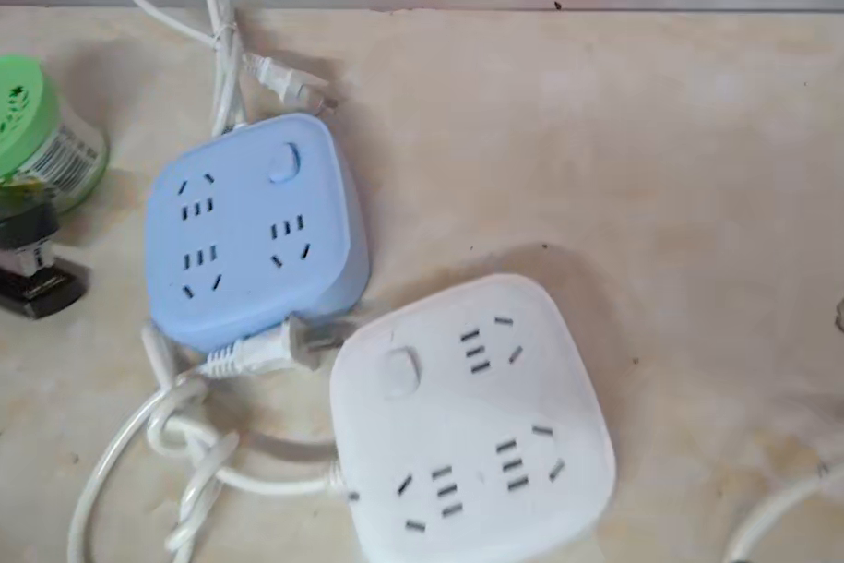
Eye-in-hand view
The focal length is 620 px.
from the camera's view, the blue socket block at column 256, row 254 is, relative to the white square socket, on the left.
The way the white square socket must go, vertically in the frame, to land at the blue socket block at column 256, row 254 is up.
